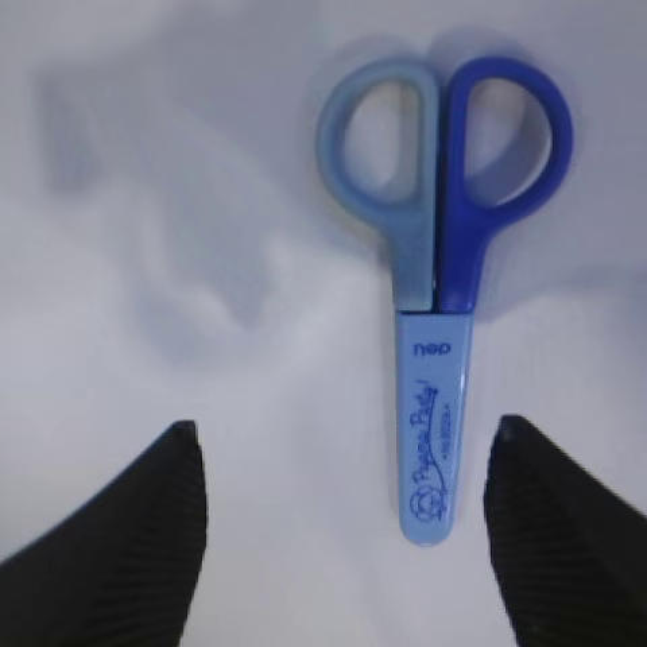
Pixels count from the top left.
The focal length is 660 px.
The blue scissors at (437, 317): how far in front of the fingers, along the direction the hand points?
That'd be 3.6cm.
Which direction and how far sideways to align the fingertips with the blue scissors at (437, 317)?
For the blue scissors at (437, 317): 2.3cm to the right.
